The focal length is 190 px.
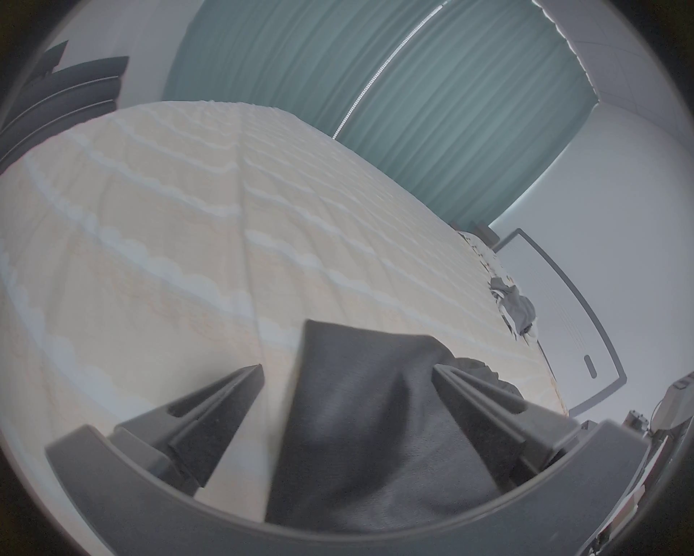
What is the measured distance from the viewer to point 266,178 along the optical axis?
22.4 cm

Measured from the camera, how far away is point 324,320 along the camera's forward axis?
14.3 centimetres

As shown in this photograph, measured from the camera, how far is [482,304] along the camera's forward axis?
480mm

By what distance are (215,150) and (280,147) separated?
0.181 m

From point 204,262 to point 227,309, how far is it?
38mm

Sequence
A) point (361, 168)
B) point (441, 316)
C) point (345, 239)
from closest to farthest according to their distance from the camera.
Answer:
point (345, 239)
point (441, 316)
point (361, 168)

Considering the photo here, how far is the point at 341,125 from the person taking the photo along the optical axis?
1.156 m

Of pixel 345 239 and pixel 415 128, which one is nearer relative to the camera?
pixel 345 239

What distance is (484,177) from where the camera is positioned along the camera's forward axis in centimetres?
132.8

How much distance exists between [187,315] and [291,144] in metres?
0.485

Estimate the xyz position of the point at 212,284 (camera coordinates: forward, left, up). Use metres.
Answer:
(0.103, 0.084, -0.004)

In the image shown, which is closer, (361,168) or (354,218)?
(354,218)

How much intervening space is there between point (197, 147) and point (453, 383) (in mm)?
347

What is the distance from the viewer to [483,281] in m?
0.741

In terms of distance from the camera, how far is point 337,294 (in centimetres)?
16.9

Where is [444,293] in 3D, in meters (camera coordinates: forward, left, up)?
(0.336, -0.190, -0.030)

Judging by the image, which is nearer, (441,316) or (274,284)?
(274,284)

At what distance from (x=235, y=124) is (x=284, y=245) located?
37.6 centimetres

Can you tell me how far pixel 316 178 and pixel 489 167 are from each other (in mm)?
1800

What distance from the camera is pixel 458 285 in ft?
1.427

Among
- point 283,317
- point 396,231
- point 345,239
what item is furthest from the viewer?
point 396,231

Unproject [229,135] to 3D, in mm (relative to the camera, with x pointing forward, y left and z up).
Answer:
(245, 202, 248)

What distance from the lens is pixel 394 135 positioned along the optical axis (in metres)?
1.193
